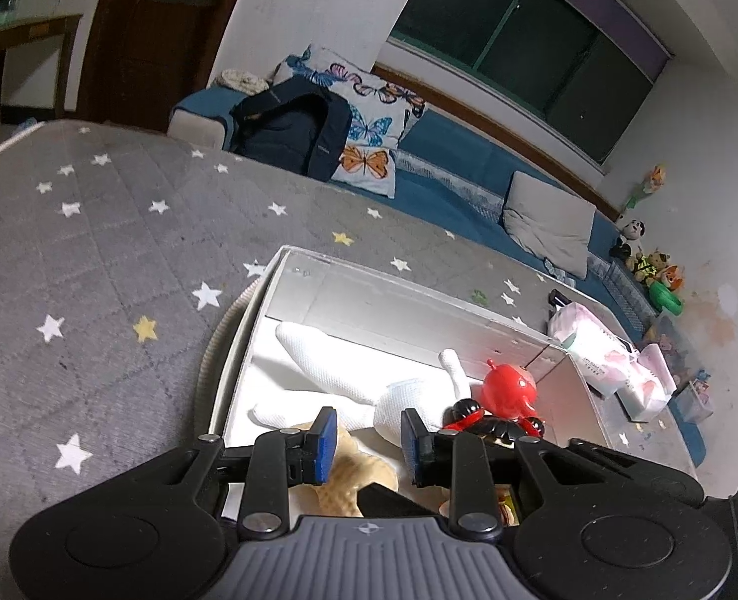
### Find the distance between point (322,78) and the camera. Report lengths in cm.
137.0

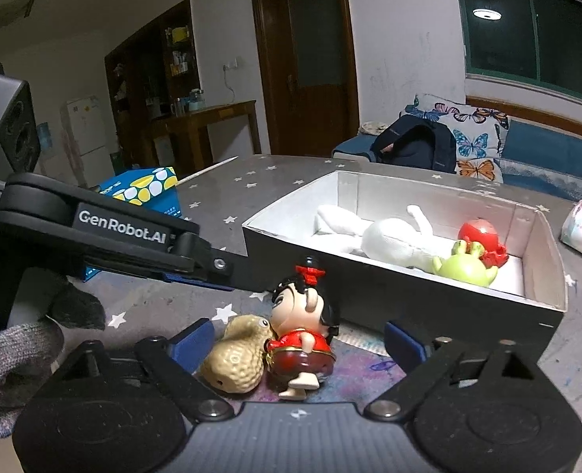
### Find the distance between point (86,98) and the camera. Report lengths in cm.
313.6

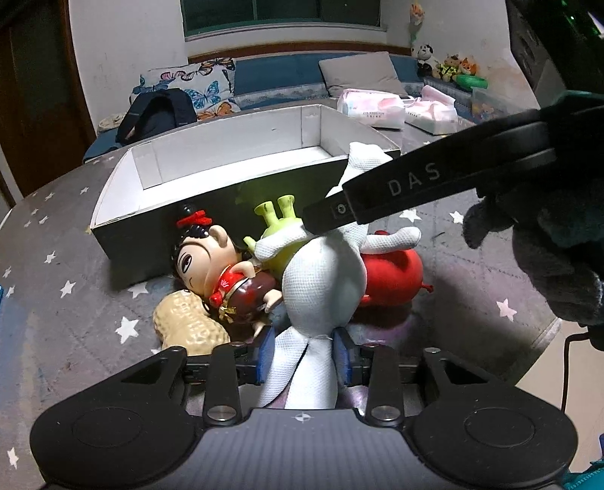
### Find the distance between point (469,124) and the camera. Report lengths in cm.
54.7

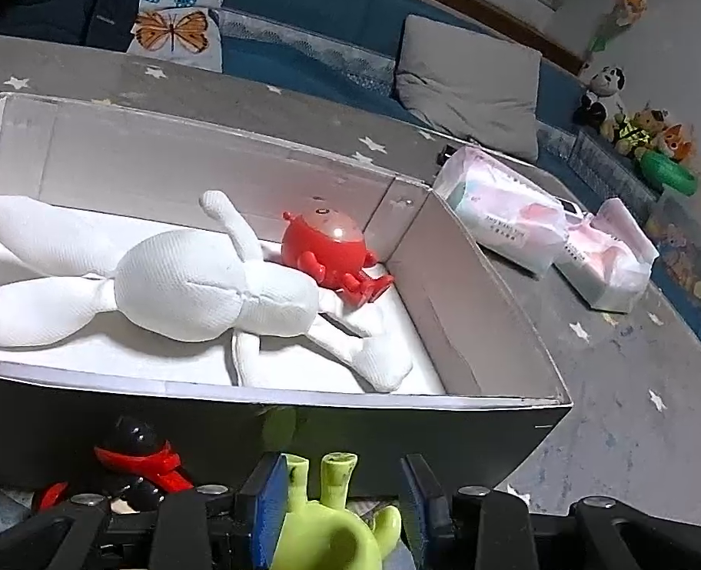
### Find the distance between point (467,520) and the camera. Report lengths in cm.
10.6

